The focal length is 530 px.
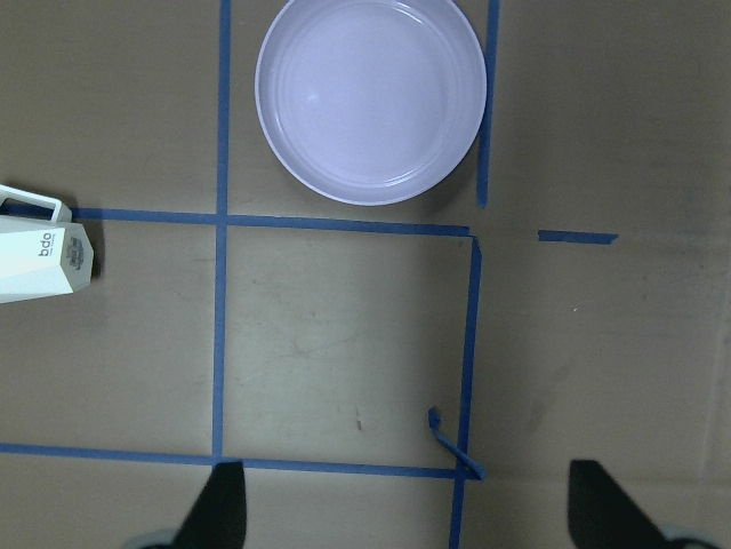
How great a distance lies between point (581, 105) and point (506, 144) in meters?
0.08

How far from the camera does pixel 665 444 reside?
0.52m

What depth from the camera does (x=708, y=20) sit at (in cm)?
47.2

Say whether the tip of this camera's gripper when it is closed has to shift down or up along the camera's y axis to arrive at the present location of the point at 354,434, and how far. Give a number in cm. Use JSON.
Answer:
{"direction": "down", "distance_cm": 10.0}

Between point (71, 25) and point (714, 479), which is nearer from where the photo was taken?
point (71, 25)

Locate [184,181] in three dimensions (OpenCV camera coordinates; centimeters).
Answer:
(-17.4, -8.6, 49.4)

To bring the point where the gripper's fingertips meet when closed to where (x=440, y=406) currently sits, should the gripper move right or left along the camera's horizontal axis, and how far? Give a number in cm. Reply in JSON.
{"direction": "right", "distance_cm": 5.7}

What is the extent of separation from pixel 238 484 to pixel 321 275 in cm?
37.1

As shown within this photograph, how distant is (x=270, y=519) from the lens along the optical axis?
0.54 m

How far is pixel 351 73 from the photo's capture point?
18.77 inches

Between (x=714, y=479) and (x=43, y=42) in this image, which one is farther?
(x=714, y=479)

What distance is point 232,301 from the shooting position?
508 mm

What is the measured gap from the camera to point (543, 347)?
51.0cm

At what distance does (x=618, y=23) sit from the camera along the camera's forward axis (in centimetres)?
47.3

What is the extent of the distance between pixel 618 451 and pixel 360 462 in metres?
0.26

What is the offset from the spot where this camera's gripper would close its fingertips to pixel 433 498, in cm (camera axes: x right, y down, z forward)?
(5.1, 16.7, 37.0)

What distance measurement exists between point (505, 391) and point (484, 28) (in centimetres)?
33.9

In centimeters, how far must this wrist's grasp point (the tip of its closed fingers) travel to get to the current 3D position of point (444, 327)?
35.3

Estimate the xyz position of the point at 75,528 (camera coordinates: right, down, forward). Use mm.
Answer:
(-302, 262, 539)

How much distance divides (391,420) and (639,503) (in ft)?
0.86

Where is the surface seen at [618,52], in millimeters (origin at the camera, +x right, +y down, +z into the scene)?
(224, -200, 476)

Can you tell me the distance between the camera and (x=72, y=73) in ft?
1.58

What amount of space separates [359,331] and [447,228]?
0.13 metres

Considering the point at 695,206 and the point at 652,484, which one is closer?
the point at 695,206

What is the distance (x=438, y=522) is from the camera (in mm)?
534
